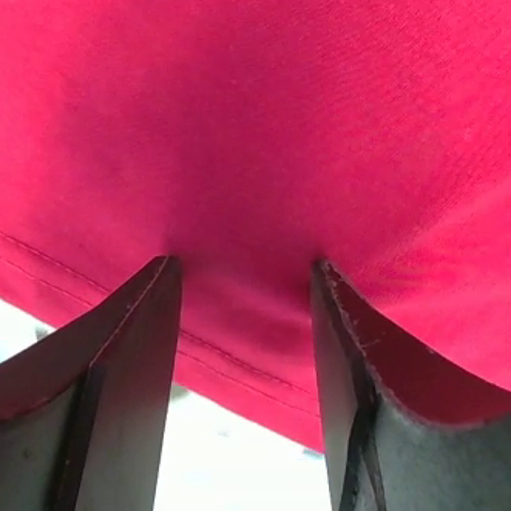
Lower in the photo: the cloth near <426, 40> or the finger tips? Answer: the finger tips
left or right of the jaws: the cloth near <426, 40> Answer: right
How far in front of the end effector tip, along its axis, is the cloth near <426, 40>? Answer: 0.017m
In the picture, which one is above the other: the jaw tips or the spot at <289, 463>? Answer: the jaw tips
